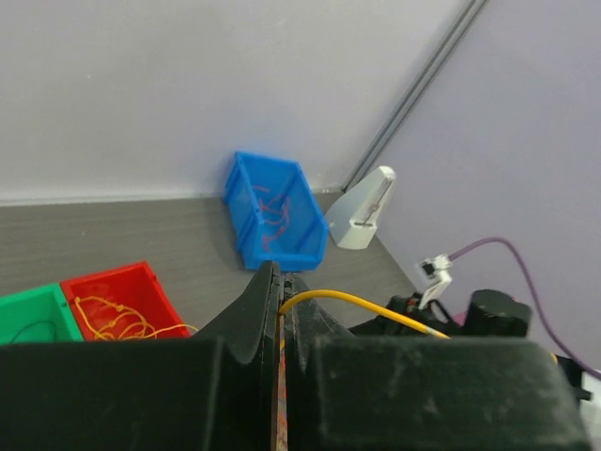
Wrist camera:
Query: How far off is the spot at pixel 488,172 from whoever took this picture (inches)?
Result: Roughly 34.7 in.
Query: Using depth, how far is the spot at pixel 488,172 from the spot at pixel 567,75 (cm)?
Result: Roughly 22.3 cm.
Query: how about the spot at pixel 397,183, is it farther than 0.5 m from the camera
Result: Yes.
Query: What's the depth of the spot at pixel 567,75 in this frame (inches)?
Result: Roughly 29.8 in.
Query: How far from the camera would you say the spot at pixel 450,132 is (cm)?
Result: Roughly 94.0 cm.
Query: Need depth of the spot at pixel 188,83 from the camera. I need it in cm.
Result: Roughly 67.4 cm.
